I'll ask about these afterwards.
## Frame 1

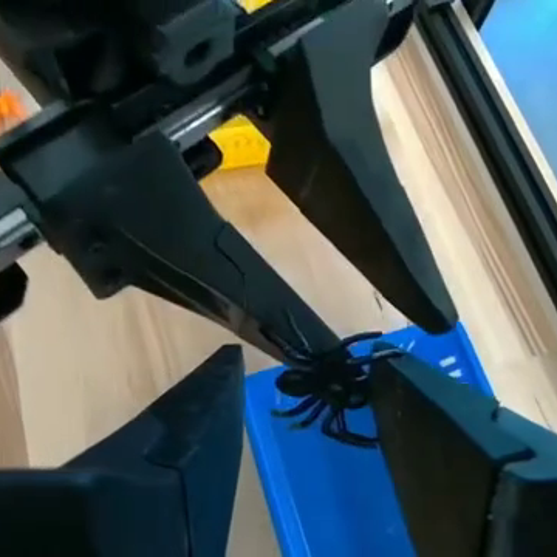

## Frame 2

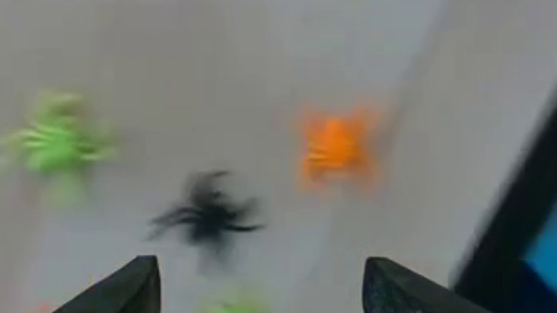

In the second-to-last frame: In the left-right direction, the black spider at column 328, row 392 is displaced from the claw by 0.4 cm right.
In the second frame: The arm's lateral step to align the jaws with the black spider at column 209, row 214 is 1.4 cm left.
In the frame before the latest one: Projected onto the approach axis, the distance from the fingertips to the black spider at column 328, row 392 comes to 0.7 cm.
